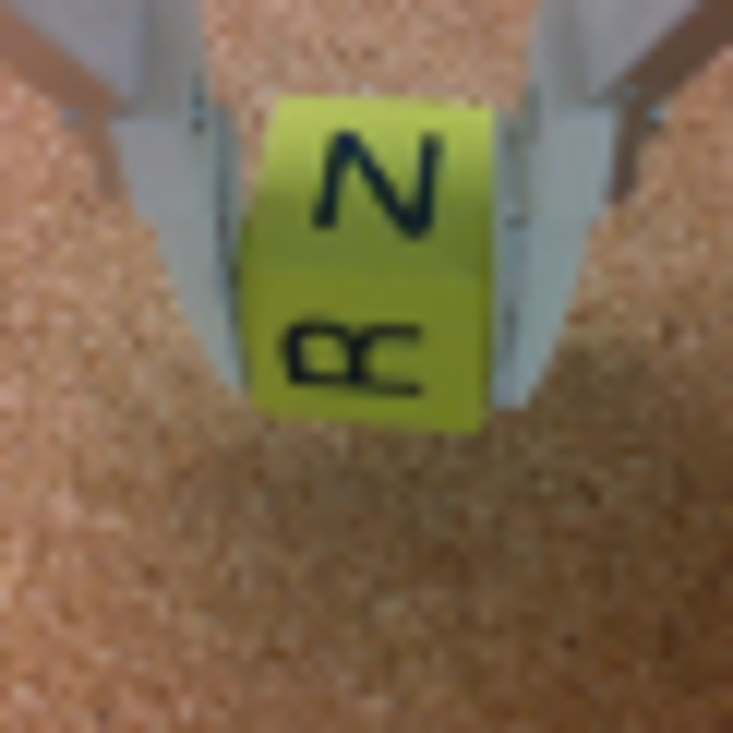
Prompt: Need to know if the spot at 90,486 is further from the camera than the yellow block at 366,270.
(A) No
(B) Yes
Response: B

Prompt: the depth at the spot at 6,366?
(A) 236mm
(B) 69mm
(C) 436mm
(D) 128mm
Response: A

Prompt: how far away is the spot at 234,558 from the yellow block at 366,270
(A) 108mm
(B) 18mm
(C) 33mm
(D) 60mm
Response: D

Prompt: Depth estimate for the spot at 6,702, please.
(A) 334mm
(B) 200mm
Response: B

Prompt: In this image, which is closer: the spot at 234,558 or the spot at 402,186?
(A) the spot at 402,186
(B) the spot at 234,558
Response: A

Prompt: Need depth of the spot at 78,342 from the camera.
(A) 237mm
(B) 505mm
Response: A

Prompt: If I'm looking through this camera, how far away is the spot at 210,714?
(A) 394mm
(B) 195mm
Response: B

